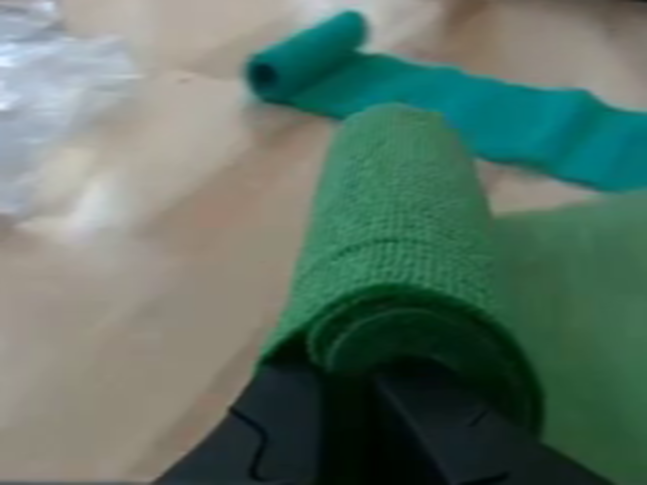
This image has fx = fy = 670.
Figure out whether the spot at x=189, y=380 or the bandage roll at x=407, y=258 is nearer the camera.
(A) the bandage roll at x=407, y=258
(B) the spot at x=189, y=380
A
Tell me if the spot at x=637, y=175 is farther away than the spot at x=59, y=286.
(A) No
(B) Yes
B
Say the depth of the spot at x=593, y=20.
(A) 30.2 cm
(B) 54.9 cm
B
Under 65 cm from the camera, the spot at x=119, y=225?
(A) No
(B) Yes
B
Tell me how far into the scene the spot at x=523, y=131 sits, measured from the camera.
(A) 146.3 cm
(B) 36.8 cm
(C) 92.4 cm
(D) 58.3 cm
B
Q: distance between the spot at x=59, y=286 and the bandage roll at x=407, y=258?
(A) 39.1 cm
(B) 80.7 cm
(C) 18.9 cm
C
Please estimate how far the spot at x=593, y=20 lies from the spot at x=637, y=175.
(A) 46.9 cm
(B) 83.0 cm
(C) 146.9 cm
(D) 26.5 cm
D
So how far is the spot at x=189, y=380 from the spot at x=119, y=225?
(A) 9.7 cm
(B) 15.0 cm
A
